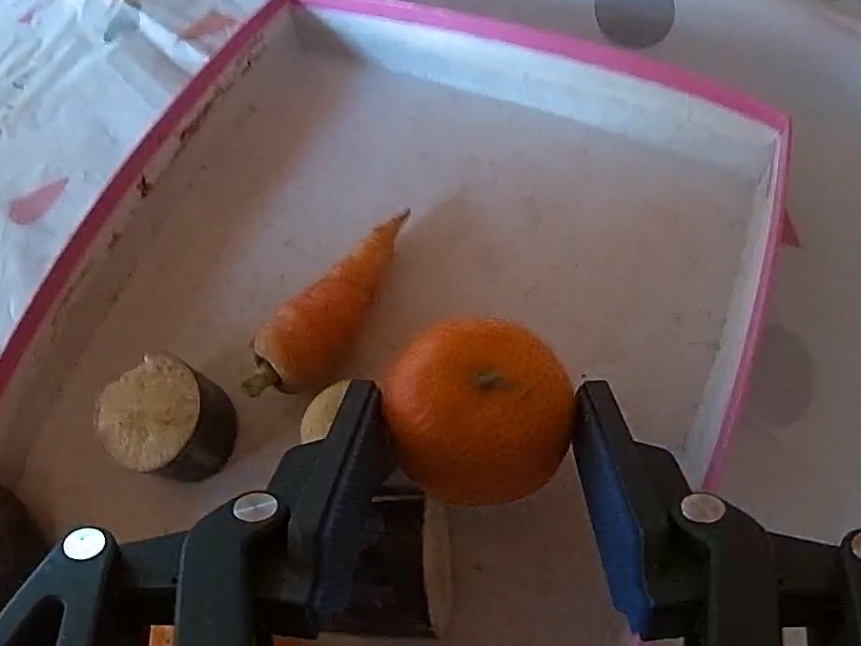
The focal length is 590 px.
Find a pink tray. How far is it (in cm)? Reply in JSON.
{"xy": [593, 196], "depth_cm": 17.4}
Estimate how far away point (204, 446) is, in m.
0.131
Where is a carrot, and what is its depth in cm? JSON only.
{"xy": [297, 350], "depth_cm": 13.8}
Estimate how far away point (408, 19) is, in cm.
18.9
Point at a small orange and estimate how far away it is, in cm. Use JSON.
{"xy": [477, 393], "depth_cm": 10.7}
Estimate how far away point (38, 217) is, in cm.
20.2
